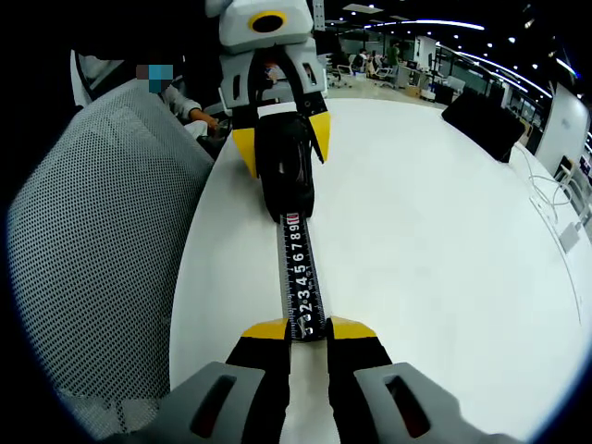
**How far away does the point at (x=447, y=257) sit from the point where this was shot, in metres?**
Roughly 0.148 m from the viewpoint.

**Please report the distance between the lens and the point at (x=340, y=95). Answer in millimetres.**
Roughly 2754 mm from the viewpoint.

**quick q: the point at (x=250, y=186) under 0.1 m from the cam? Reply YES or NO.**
NO

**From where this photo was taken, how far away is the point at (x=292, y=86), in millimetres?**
Approximately 149 mm.

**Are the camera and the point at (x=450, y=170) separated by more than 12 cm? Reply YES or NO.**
YES

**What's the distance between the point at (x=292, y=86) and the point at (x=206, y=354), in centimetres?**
Estimated: 23.7 cm.

